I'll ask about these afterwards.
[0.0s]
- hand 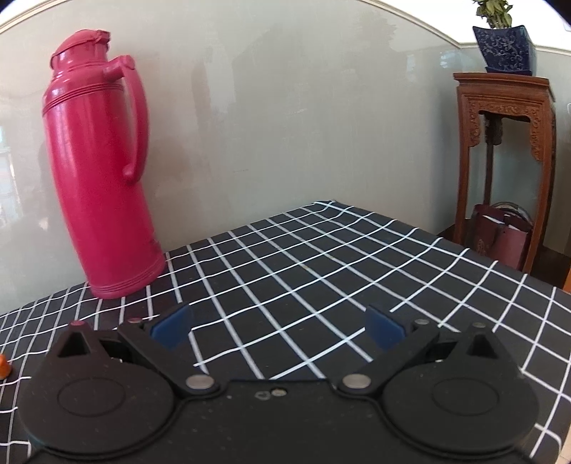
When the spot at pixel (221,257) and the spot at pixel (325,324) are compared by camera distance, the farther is the spot at pixel (221,257).
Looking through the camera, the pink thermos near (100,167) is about 26.2 centimetres away.
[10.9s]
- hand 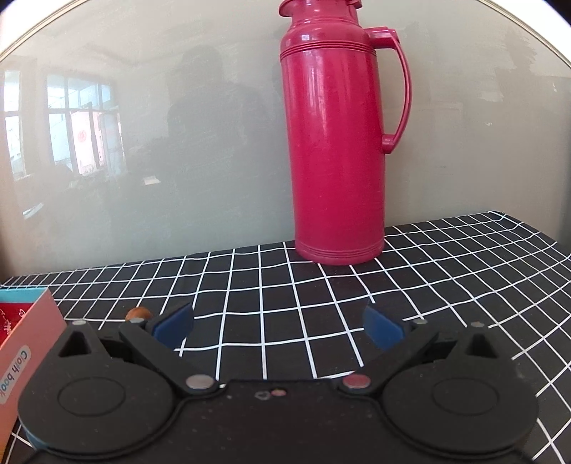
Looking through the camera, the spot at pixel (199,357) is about 21.3 centimetres away.
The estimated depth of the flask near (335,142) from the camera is 29.1 centimetres.
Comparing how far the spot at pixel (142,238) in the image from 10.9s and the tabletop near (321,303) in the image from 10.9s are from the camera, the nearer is the tabletop near (321,303) in the image from 10.9s.
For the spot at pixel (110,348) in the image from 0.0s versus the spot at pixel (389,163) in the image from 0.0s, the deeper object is the spot at pixel (389,163) in the image from 0.0s.
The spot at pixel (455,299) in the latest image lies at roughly 24.1 centimetres from the camera.
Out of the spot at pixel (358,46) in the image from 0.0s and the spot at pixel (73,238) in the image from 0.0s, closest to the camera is the spot at pixel (73,238) in the image from 0.0s.
